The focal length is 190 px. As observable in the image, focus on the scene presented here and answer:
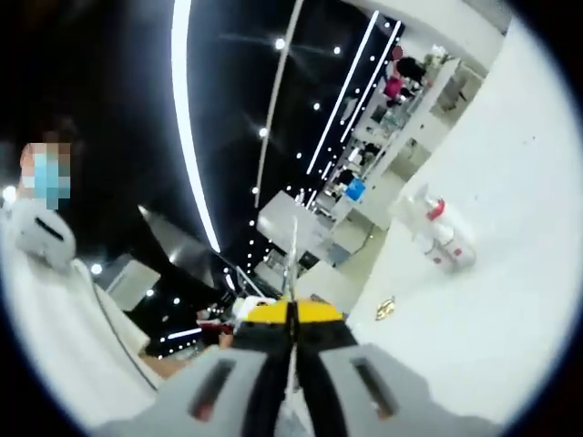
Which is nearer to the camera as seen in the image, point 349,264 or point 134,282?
point 134,282

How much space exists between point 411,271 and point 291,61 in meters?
3.35

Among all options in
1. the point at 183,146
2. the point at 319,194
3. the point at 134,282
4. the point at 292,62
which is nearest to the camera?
the point at 183,146

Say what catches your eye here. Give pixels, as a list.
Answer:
- table [492, 300]

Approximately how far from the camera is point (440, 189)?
497mm

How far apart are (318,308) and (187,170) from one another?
2.30 meters

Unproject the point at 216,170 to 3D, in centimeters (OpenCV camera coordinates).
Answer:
(-124.7, -74.2, 290.7)

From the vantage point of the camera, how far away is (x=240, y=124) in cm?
262.9

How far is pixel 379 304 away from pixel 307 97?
158.22 inches

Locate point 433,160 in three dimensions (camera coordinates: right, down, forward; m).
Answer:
(0.668, -0.261, 0.695)

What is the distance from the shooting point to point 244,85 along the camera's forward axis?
6.982ft

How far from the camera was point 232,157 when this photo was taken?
3016 mm

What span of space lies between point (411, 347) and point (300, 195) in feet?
16.91

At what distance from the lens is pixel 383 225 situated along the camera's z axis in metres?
2.87

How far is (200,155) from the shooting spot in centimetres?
242.5

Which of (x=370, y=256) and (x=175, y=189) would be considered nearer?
(x=175, y=189)

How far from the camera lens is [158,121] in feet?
4.98

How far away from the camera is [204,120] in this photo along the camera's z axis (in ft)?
6.80
